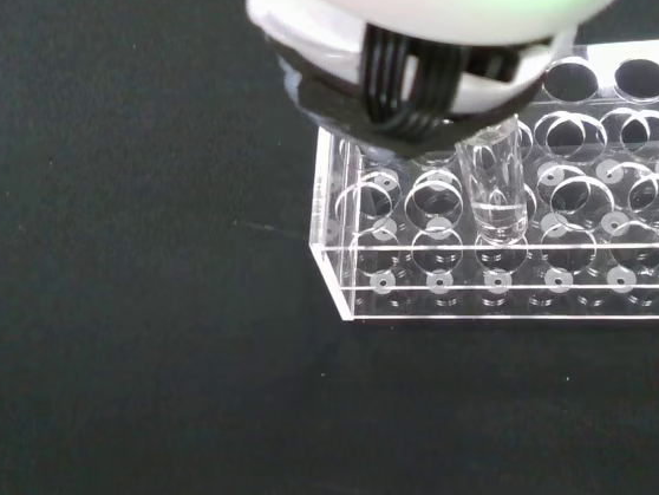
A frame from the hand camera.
Tell me how far into the scene the surface at x=74, y=111 sits, measured from the camera.
376mm
Tell me how far into the scene the surface at x=647, y=373 sits, measured from the camera.
276mm
Tell me how far into the scene the surface at x=67, y=406 sits, measured from the camera.
310mm
Tell me how far into the scene the surface at x=363, y=223 sits, measured from the camera.
297mm
Tell me how far into the scene the surface at x=447, y=182 sits, measured from the camera.
299mm
